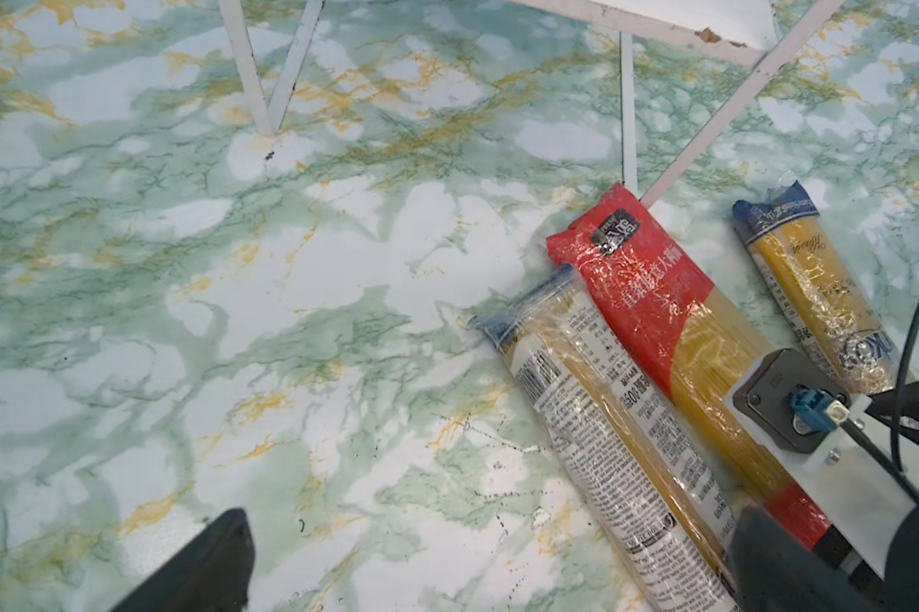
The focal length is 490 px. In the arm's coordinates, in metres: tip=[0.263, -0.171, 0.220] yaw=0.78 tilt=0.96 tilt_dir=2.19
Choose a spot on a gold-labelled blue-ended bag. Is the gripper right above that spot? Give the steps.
Gold-labelled blue-ended bag: pixel (811, 293)
Where the gripper would land: (400, 526)
Gap right in the picture ≈ 0.289 m
Gap up in the picture ≈ 0.142 m
Picture right, in the arm's axes = (cos(yaw), sin(yaw)) = (cos(0.78), sin(0.78)) = (0.711, 0.703)
Picture up, in the arm's axes = (-sin(yaw), cos(yaw)) = (-0.703, 0.711)
Move = gap right * picture right + gap up * picture up = 0.289 * (0.711, 0.703) + 0.142 * (-0.703, 0.711) = (0.106, 0.304) m
New position = tip + move = (0.263, -0.171) + (0.106, 0.304) = (0.369, 0.133) m
Distance to move = sqrt(0.106^2 + 0.304^2) = 0.322 m
Lined up (within 0.02 m)? 0.322 >= 0.02, so no
